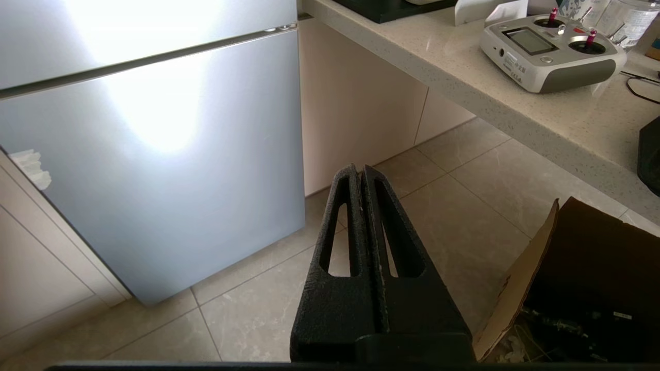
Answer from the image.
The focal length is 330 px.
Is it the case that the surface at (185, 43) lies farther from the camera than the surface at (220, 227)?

No

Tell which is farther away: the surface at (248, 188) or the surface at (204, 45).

The surface at (248, 188)

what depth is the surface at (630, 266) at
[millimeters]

Roughly 924 mm

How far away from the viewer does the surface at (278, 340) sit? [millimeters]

Roughly 1026 mm

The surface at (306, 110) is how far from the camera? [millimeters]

Roughly 1051 mm

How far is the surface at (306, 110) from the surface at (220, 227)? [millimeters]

Roughly 447 mm

